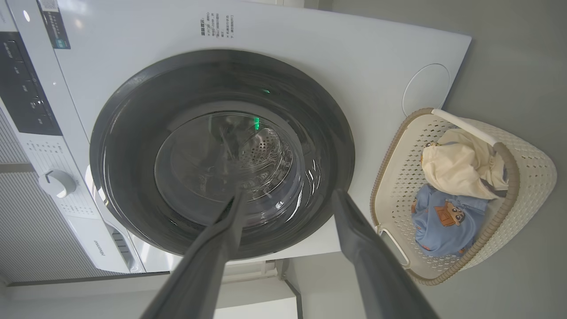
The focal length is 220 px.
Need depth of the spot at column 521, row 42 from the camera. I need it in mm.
Roughly 339 millimetres from the viewpoint.

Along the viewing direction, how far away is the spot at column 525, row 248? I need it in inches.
It's about 13.7 inches away.

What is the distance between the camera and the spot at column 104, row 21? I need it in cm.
Its depth is about 28.8 centimetres.

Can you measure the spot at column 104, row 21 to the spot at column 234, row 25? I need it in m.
They're about 0.178 metres apart.

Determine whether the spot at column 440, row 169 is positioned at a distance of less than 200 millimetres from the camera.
No

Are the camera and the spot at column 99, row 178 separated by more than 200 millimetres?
Yes

